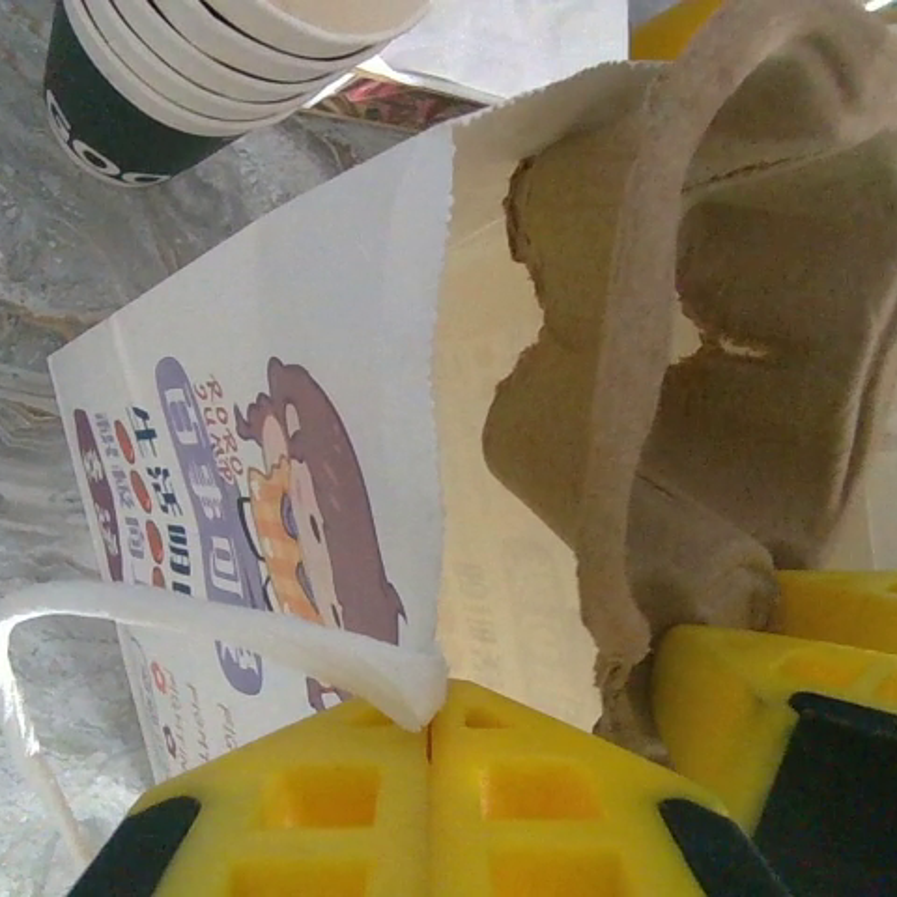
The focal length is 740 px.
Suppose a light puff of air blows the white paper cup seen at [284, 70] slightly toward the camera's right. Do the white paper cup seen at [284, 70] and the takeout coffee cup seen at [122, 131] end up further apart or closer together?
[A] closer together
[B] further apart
[B]
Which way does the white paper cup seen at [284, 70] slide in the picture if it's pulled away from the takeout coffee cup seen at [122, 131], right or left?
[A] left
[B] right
[B]
